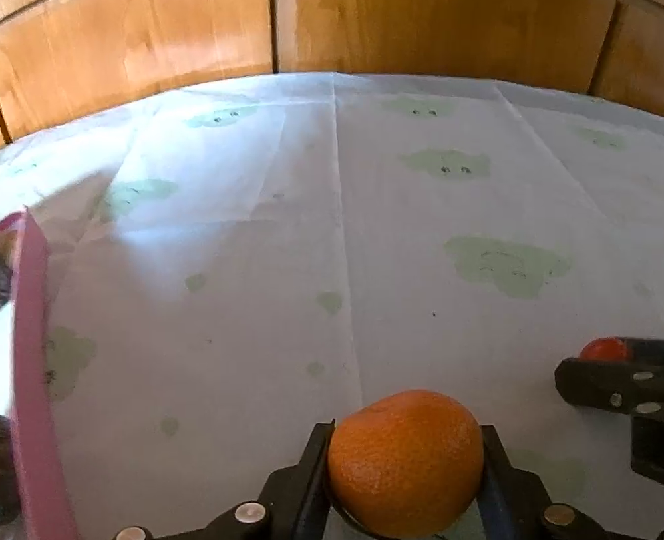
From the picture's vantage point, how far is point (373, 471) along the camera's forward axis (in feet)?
0.269

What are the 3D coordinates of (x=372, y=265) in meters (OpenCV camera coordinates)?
(0.019, -0.002, 0.191)

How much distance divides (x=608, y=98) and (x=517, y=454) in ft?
1.700

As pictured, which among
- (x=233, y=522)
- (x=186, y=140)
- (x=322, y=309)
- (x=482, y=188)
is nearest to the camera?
(x=233, y=522)

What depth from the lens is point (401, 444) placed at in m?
0.083

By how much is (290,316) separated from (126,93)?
1.289ft

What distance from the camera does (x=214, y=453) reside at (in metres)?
0.127

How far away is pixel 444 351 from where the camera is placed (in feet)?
0.511

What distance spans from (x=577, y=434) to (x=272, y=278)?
0.146 m

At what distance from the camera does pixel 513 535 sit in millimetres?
58

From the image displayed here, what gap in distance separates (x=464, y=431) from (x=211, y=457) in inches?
3.43

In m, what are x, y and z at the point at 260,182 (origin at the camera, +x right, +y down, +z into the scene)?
(-0.044, -0.053, 0.243)

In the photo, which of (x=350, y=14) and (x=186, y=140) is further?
(x=350, y=14)

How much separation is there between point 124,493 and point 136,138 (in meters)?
0.283

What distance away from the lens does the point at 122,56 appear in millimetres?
367

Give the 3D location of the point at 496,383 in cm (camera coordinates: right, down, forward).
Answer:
(6.3, 4.3, 14.4)

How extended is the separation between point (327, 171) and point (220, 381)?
5.95 inches

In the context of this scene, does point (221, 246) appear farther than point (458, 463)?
Yes

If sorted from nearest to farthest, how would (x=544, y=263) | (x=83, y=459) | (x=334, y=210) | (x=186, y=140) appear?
1. (x=83, y=459)
2. (x=544, y=263)
3. (x=334, y=210)
4. (x=186, y=140)

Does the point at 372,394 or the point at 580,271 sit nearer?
the point at 372,394

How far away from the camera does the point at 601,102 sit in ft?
1.308

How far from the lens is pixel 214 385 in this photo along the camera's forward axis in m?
0.146

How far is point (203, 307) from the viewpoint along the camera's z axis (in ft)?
0.572
